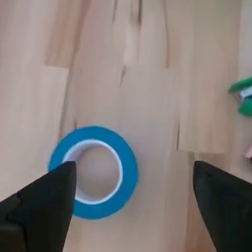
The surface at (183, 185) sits 18.7 cm from the camera.
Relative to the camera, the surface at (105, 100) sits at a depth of 20.2 cm.
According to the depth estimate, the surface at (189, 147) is 19.1 cm from the camera.
